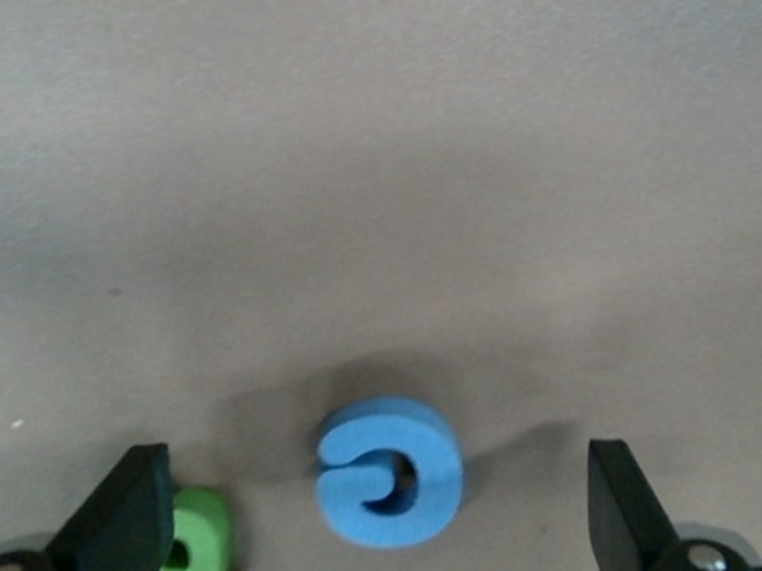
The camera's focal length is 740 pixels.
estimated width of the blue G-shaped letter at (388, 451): 2.9 centimetres.
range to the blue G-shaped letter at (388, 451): 16.1 centimetres.
